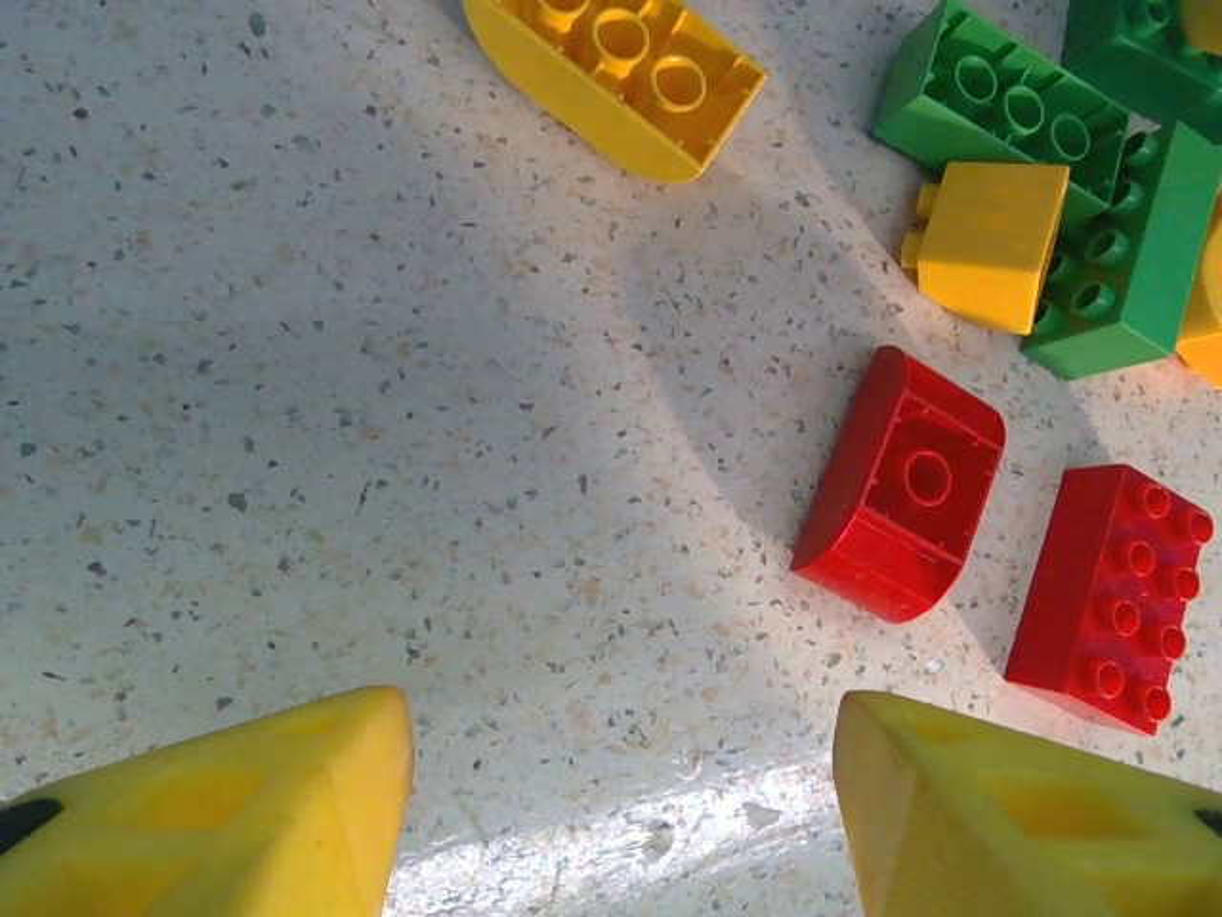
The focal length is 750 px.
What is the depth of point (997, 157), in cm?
19.2
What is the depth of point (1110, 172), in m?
0.198
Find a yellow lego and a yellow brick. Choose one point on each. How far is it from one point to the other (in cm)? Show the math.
Yellow lego: at (638, 75), depth ≈ 16.7 cm
Yellow brick: at (982, 253), depth ≈ 18.4 cm
Offset in the image plane ≈ 9.3 cm
Depth offset = 18.4 - 16.7 = 1.7 cm
Total distance = sqrt(offset in the image plane^2 + depth offset^2) = sqrt(9.3^2 + 1.7^2) = 9.5 cm
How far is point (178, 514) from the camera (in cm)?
14.8
